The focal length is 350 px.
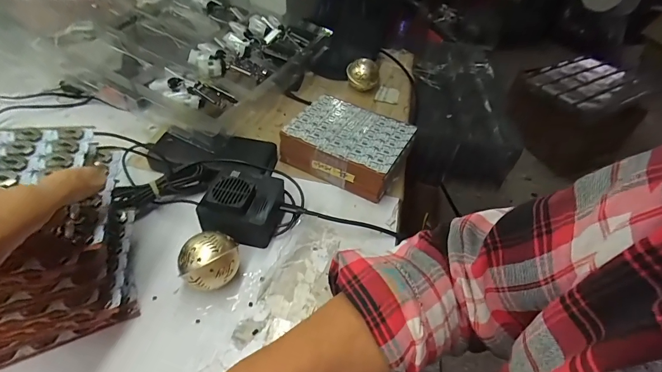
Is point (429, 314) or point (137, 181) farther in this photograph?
point (137, 181)

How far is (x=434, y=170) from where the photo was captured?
0.924 metres

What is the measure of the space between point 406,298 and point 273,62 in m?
0.453

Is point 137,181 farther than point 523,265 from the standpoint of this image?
Yes

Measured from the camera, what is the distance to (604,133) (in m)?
1.499

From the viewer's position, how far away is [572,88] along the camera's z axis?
4.900ft

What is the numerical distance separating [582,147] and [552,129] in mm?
210

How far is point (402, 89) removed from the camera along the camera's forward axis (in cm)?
65.8

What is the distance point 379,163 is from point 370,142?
1.46 inches

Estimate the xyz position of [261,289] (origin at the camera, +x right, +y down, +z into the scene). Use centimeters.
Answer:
(-7.0, 10.4, 35.8)

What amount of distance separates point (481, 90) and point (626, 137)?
3.144 ft

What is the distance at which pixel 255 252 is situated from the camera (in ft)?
1.292

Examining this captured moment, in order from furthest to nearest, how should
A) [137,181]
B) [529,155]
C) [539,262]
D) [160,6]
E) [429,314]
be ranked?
[529,155], [160,6], [137,181], [429,314], [539,262]

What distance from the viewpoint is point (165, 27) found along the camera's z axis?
59.5cm

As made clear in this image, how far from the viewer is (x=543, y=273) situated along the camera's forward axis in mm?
235

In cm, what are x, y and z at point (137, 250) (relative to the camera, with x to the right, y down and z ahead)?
(-21.1, 7.1, 38.7)

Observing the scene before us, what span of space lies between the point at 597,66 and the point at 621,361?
1.949 meters

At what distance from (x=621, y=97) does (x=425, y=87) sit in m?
1.004

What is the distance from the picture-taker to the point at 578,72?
5.149 ft

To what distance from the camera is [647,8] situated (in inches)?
79.00

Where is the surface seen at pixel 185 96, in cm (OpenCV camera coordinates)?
(-19.5, -12.1, 47.6)

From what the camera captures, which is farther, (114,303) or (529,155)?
(529,155)

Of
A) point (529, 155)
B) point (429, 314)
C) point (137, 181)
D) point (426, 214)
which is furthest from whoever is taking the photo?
point (529, 155)
